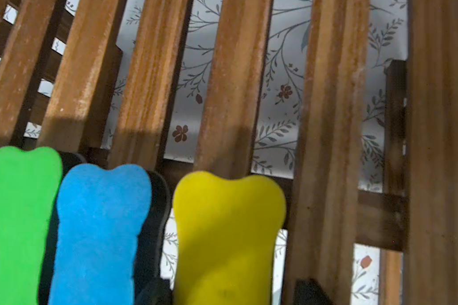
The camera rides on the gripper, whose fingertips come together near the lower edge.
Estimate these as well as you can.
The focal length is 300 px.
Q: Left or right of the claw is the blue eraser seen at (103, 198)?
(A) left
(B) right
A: (A) left
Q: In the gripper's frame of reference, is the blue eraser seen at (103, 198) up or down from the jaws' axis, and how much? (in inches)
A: 0.6 inches up.
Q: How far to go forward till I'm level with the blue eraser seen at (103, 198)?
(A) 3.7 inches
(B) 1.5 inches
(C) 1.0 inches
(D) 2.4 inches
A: (C) 1.0 inches
